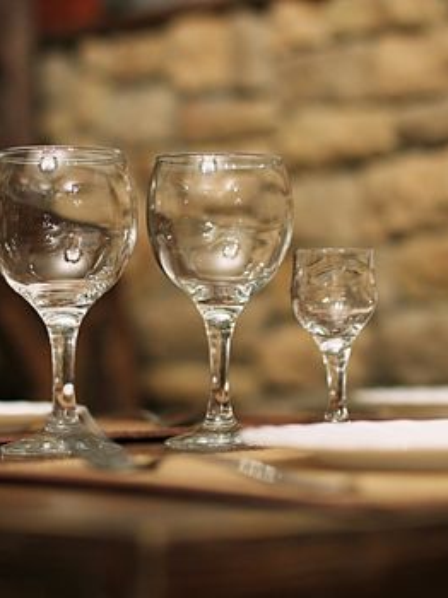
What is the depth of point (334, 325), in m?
1.449
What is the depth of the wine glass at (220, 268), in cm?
136.1
